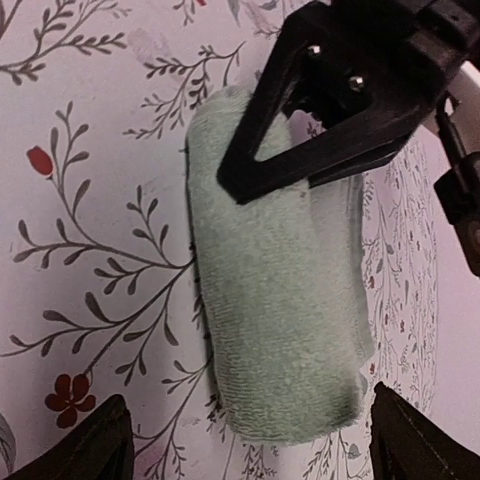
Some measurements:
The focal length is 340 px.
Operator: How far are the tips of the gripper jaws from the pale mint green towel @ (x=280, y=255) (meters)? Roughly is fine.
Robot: 0.05
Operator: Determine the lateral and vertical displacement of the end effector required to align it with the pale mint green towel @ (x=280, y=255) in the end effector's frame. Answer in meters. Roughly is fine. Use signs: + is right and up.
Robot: 0.01, 0.03
